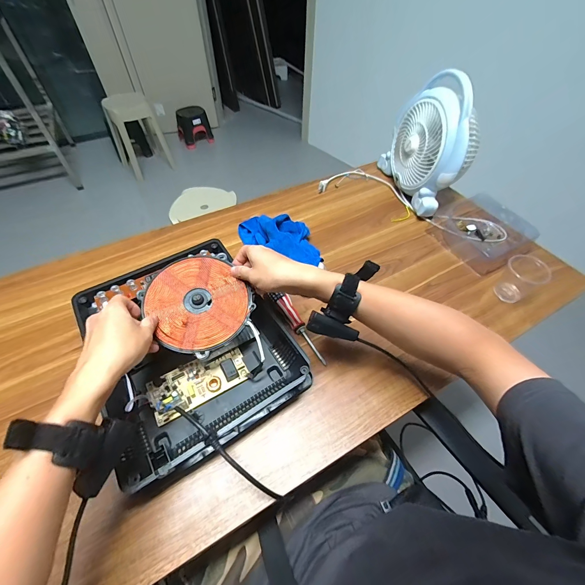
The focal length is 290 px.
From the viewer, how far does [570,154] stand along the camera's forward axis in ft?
1.93

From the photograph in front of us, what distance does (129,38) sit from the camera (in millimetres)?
2080

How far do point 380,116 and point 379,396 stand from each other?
1850 mm

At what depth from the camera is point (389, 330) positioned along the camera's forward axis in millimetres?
381

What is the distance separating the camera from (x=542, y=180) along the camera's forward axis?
28.56 inches

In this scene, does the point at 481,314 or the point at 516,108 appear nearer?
the point at 481,314

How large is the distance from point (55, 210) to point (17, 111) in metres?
0.57

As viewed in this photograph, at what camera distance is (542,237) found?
89.1 centimetres

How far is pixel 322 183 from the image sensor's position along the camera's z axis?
791 mm

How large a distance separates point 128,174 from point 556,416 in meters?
2.49

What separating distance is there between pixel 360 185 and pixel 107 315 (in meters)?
0.70

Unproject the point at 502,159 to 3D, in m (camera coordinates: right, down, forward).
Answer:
(0.601, -0.381, 0.845)

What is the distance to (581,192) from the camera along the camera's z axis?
618 millimetres

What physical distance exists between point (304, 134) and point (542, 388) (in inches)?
107.21

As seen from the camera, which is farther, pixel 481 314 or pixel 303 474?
pixel 481 314

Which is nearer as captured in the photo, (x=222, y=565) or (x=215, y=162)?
(x=222, y=565)

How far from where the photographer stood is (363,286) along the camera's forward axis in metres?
0.38

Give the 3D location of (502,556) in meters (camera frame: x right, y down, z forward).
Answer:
(0.174, 0.219, 0.244)

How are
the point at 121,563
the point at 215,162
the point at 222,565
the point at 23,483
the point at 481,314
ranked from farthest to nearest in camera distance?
the point at 215,162, the point at 481,314, the point at 222,565, the point at 121,563, the point at 23,483

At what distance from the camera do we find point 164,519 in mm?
367

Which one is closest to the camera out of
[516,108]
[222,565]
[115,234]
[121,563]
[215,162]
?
[121,563]

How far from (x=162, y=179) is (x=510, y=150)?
2113 mm

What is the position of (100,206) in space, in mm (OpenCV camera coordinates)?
(-1343, -598, 2057)
